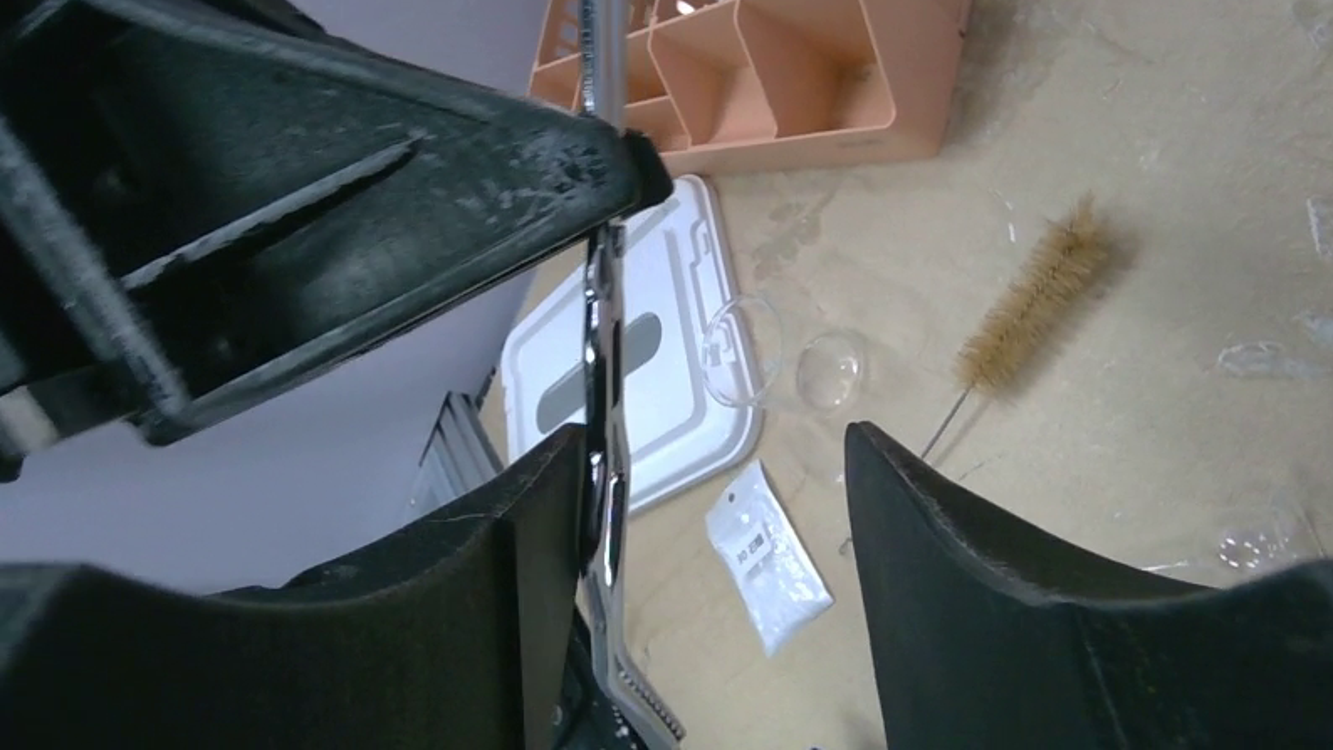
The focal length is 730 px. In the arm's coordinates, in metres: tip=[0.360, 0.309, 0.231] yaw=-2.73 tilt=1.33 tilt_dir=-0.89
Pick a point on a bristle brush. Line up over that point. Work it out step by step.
Bristle brush: at (1070, 250)
Spot straight below the gripper: (1116, 513)
Error right in the image ≈ 0.004 m
Error up in the image ≈ 0.109 m
Image right, in the arm's axes = (cos(yaw), sin(yaw)) = (cos(-2.73), sin(-2.73)) = (-0.916, -0.400)
Image up, in the arm's axes = (-sin(yaw), cos(yaw)) = (0.400, -0.916)
Move = error right × image right + error up × image up = 0.004 × (-0.916, -0.400) + 0.109 × (0.400, -0.916) = (0.040, -0.101) m
Target = tip + move = (0.360, 0.309) + (0.040, -0.101) = (0.400, 0.208) m
Length of the move = √(0.040² + (-0.101)²) = 0.109 m
Lined up to begin with (within 0.02 m)? 0.109 ≥ 0.02, so no
